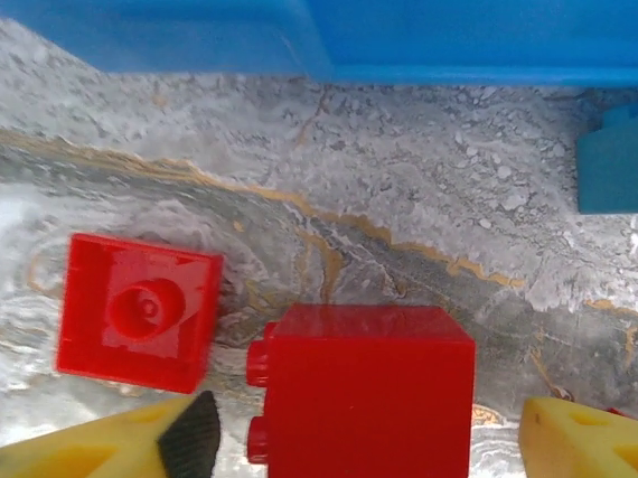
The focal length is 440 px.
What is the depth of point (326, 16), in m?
0.063
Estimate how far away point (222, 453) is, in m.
0.114
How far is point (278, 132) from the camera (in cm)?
10.7
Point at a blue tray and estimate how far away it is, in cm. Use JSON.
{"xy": [559, 36], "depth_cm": 7.1}
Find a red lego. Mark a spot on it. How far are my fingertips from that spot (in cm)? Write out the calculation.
Where the fingertips would meet: pixel (365, 421), depth ≈ 9.3 cm
Red lego: pixel (141, 299), depth ≈ 10.3 cm
Forward = object depth − fingertip depth = 10.3 − 9.3 = 1.0 cm
Right of the fingertips ≈ -5.3 cm
Down from the fingertips ≈ -2.5 cm
Straight-line distance = √(forward² + right² + down²) = √(1.0² + (-5.3)² + (-2.5)²) = 5.9 cm
